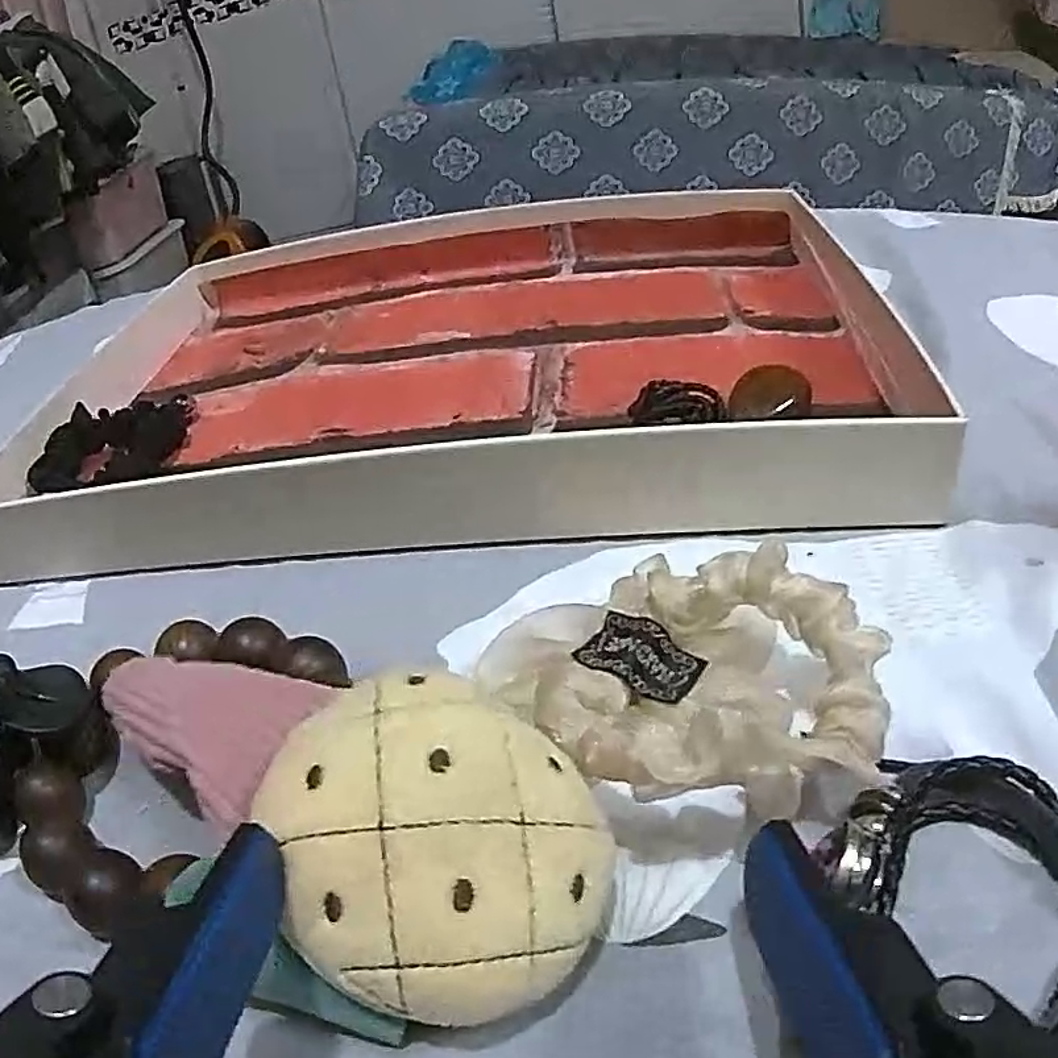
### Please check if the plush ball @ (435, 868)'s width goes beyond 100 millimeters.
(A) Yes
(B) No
(B)

